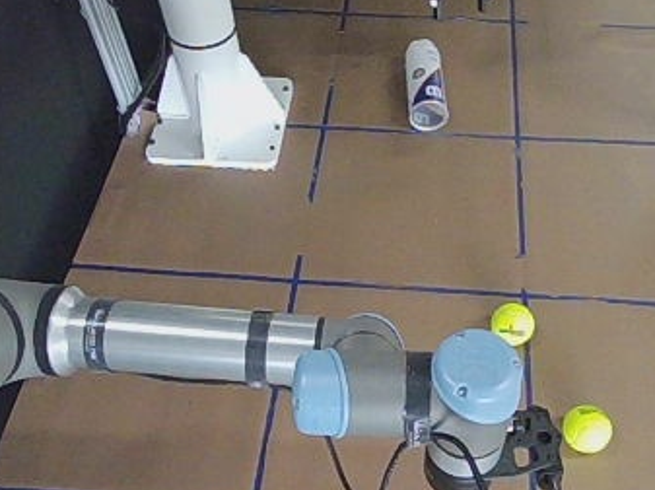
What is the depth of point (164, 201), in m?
1.361
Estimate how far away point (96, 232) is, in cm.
131.8
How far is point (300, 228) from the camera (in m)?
1.323
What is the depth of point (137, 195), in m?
1.365
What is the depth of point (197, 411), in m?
1.107
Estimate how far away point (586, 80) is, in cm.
157.2
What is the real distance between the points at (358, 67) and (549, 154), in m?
0.473
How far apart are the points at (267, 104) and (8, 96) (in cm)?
46.1
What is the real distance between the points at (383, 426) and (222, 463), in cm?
52.8
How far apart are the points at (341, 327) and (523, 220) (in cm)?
69.8
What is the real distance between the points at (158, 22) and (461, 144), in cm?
61.2
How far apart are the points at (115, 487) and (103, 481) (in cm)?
2.3
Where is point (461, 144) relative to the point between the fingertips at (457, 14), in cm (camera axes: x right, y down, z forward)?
1.7, 22.6, 9.3
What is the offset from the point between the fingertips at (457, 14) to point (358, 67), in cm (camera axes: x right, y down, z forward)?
-19.8, 2.3, 22.8
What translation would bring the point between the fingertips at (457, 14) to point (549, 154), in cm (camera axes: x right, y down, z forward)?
19.1, 24.9, 7.8
